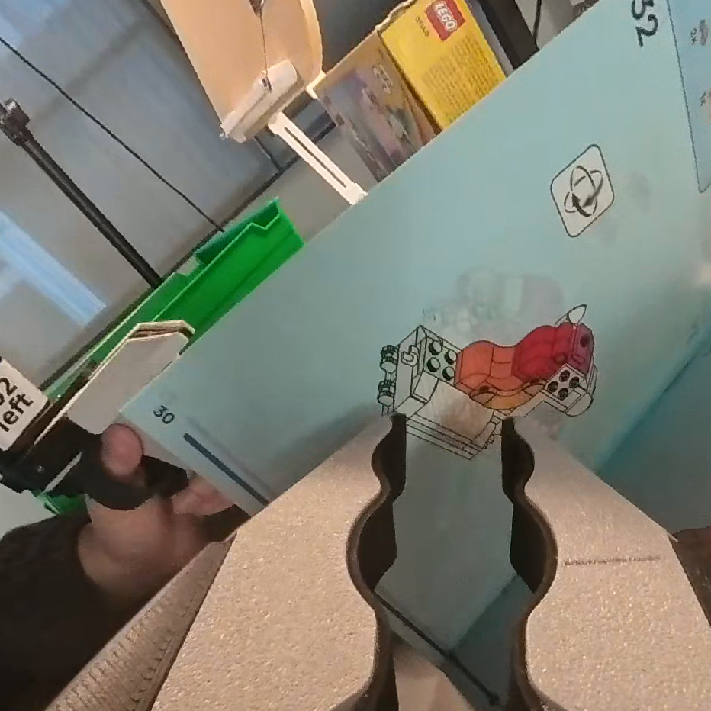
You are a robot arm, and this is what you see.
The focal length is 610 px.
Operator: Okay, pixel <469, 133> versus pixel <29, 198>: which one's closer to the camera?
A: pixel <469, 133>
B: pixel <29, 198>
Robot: A
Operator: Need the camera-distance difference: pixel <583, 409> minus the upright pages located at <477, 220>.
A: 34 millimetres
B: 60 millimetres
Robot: A
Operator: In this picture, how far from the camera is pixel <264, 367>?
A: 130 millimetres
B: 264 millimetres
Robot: A
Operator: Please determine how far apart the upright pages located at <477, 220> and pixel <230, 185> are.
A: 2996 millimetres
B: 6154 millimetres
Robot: A
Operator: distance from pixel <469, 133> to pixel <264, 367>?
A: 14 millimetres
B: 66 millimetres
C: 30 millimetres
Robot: B
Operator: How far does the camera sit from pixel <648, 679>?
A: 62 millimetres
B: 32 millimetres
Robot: A
